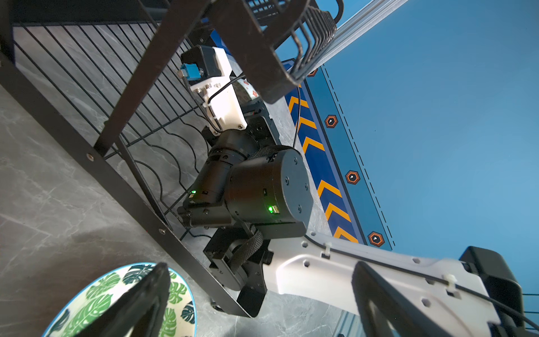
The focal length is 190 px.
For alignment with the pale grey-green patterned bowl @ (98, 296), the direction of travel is left.
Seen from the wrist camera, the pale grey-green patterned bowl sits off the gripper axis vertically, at 9.1 cm down.
